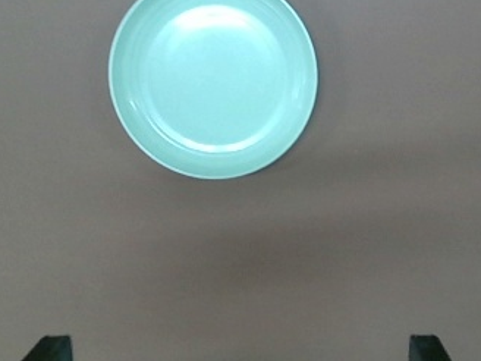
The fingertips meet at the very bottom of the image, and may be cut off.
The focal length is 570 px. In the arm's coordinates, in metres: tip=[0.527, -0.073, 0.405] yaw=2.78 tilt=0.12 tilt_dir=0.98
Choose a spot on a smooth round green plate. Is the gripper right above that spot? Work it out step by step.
Smooth round green plate: pixel (213, 59)
Going straight down, the gripper lands at: (279, 113)
Offset right in the image ≈ -0.063 m
Offset up in the image ≈ 0.054 m
Image right, in the arm's axes = (cos(yaw), sin(yaw)) = (cos(2.78), sin(2.78)) = (-0.935, 0.354)
Image up, in the arm's axes = (-sin(yaw), cos(yaw)) = (-0.354, -0.935)
Move = offset right × image right + offset up × image up = -0.063 × (-0.935, 0.354) + 0.054 × (-0.354, -0.935) = (0.040, -0.073) m
New position = tip + move = (0.527, -0.073) + (0.040, -0.073) = (0.567, -0.146) m
Length of the move = √(0.040² + (-0.073)²) = 0.083 m
Lined up (within 0.02 m)? 0.083 ≥ 0.02, so no
